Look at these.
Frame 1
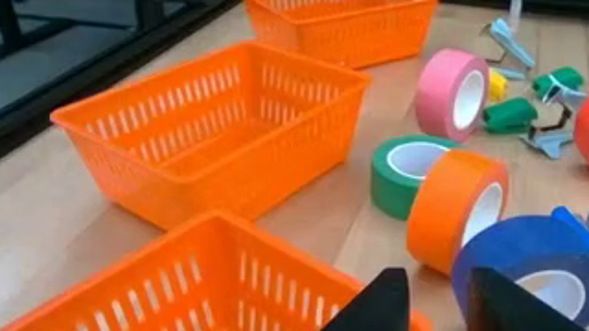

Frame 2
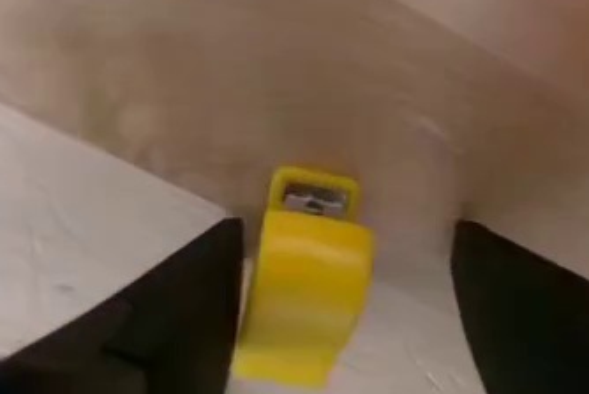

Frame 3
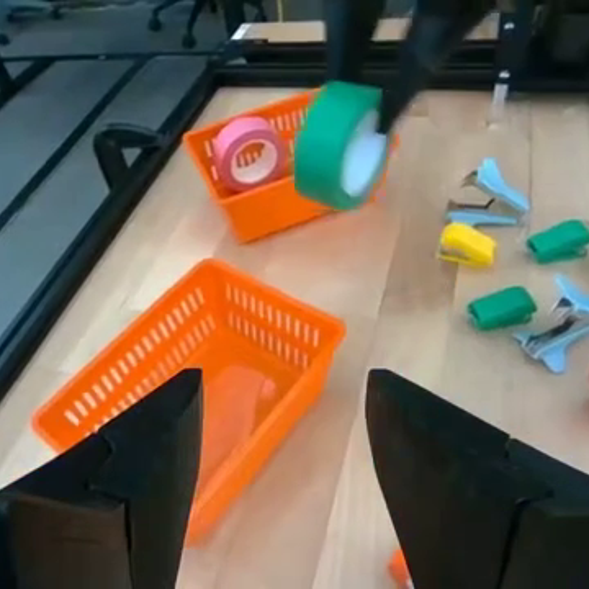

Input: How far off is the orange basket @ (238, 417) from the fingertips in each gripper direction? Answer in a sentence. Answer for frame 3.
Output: Reaching the orange basket @ (238, 417) means the fingers travel 0.3 in to the left, 5.1 in down and 7.6 in forward.
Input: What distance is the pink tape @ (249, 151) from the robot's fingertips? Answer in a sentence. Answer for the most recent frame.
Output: The pink tape @ (249, 151) sits 14.9 in from the gripper's fingertips.
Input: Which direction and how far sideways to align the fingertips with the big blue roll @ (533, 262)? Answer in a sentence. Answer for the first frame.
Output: The TCP must translate sideways to align with the big blue roll @ (533, 262), by 1.9 in to the right.
